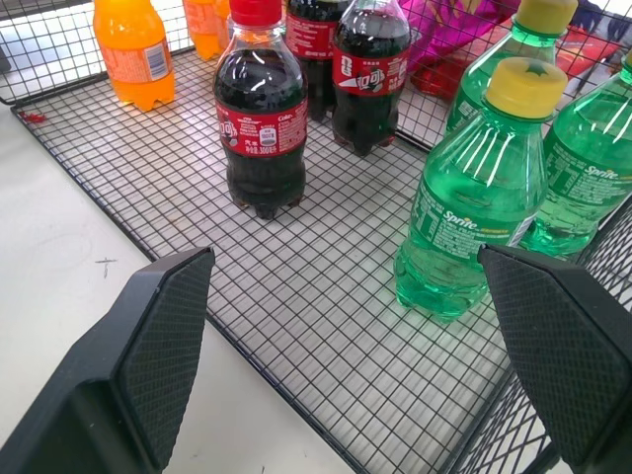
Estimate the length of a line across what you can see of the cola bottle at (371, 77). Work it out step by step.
Physical span ≈ 5.8 cm
Endpoints: (333, 76), (404, 79)
Span in the image = √((404 - 333)² + (79 - 76)²) = 71 px
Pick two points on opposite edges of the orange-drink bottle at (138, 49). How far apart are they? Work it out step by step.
Physical span ≈ 5.9 cm
Endpoints: (105, 61), (165, 40)
Span in the image = √((165 - 105)² + (61 - 40)²) = 64 px
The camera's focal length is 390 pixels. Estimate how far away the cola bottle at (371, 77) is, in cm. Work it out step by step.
Depth = focal length · physical span / span in the image = 390 · 5.8 / 71 = 31.9 cm
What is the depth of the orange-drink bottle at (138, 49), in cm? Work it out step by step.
Depth = focal length · physical span / span in the image = 390 · 5.9 / 64 = 36.0 cm
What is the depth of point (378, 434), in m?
0.216
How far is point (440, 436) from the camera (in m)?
0.217
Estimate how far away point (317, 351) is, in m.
0.246
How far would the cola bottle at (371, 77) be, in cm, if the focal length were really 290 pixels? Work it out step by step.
Depth = focal length · physical span / span in the image = 290 · 5.8 / 71 = 23.7 cm
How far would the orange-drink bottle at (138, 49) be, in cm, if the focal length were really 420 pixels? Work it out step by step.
Depth = focal length · physical span / span in the image = 420 · 5.9 / 64 = 38.7 cm
